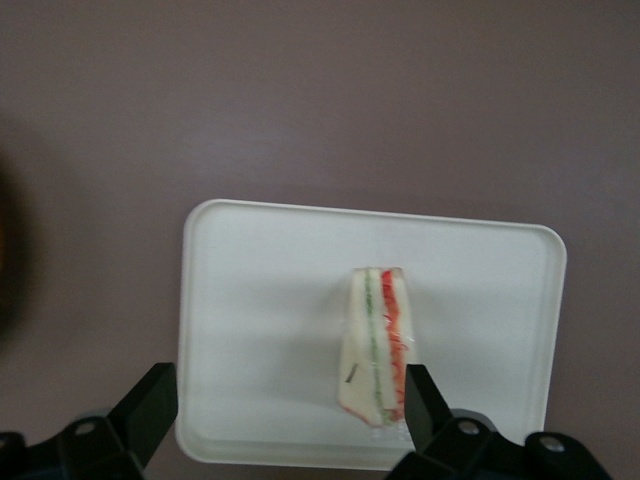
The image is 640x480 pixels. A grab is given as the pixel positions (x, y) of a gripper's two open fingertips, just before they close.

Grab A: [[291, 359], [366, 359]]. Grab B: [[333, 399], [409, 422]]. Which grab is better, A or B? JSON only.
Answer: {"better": "B", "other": "misses"}

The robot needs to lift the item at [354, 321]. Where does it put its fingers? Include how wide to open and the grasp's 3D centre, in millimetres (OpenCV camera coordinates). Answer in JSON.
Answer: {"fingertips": [[335, 401], [410, 398]], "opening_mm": 64, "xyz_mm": [42, 131, 326]}

